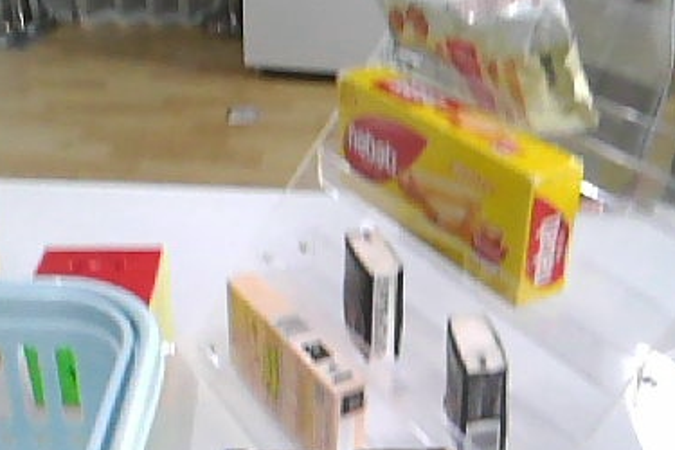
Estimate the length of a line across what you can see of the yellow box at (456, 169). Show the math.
Actual span: about 8.8 cm
Opposite edges: (424, 239), (484, 112)
Apparent span = sqrt((484 - 424)^2 + (239 - 112)^2) = 140 px
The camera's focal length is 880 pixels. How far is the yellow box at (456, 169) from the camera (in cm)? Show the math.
Distance = focal length * actual span / apparent span = 880 * 8.8 / 140 = 55.3 cm
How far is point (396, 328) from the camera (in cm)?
56.7
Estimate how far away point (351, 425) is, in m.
0.555
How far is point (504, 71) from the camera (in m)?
0.516
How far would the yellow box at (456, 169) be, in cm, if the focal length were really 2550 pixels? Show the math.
Distance = focal length * actual span / apparent span = 2550 * 8.8 / 140 = 160.3 cm
